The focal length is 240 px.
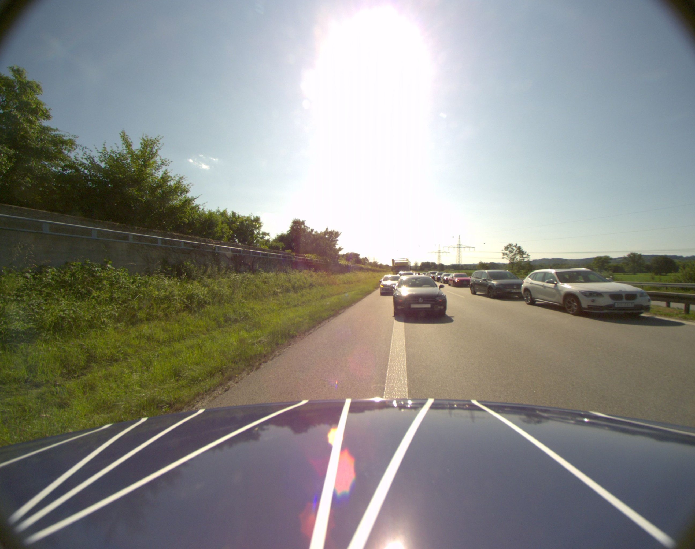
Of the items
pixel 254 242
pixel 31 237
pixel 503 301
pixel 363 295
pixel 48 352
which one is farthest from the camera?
pixel 363 295

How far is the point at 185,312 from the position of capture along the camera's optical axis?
23.7 ft

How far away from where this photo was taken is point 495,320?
801cm

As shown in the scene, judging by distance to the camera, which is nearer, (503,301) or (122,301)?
(122,301)

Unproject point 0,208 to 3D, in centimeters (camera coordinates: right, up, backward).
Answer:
(-845, 167, -591)

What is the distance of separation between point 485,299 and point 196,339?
13.8 metres

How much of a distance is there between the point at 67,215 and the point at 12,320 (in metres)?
3.96

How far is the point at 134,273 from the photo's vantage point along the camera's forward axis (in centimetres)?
721

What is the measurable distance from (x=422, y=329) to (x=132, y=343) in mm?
6943

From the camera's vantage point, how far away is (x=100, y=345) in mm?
4748

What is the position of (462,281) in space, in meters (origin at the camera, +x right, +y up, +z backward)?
(11.40, -0.43, -24.38)

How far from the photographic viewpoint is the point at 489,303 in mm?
12223

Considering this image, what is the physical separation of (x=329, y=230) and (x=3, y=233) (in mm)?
27202

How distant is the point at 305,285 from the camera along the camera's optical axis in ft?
52.9

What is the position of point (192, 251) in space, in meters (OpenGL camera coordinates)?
(-5.88, 0.96, -9.17)

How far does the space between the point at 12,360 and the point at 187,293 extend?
4227mm

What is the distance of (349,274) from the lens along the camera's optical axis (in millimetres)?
34620

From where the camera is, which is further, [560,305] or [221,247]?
[221,247]

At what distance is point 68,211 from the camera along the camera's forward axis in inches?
263

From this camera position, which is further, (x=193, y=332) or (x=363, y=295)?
(x=363, y=295)

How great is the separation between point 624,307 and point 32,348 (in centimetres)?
1360

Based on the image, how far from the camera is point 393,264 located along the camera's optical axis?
41700 millimetres

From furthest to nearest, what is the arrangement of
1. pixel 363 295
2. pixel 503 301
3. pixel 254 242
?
pixel 363 295
pixel 254 242
pixel 503 301
